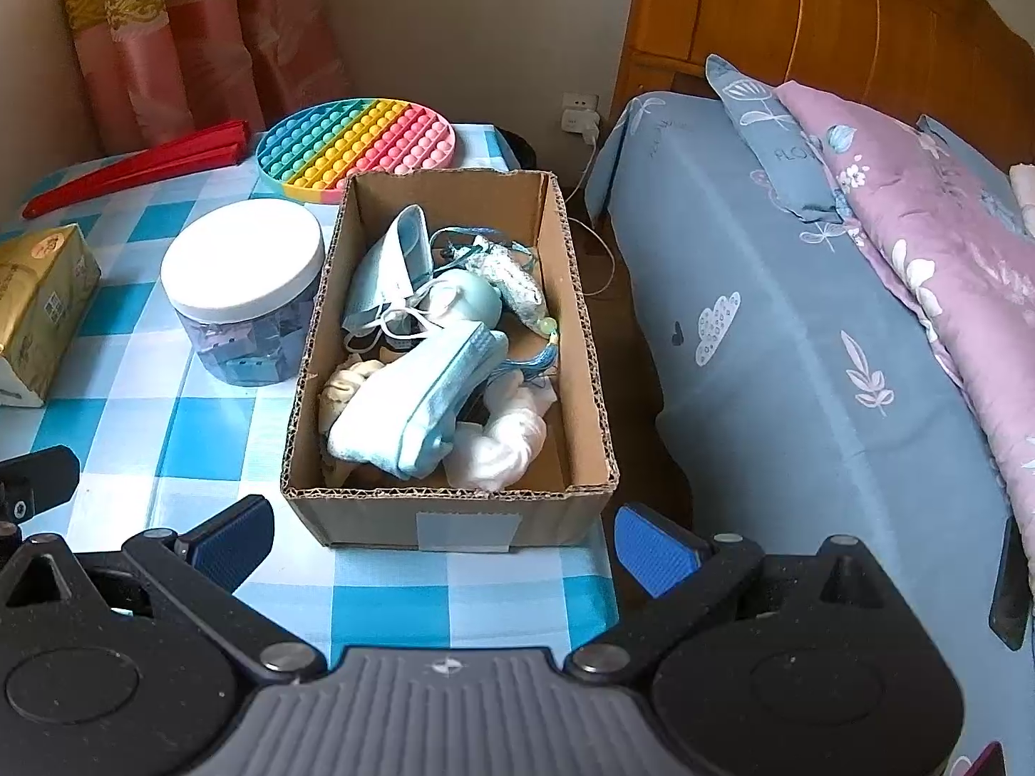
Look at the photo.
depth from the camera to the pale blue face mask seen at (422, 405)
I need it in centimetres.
22 centimetres
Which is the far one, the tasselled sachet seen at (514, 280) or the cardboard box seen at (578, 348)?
The tasselled sachet
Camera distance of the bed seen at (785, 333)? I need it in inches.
21 inches
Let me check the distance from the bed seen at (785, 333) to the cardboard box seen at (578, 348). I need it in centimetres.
43 centimetres
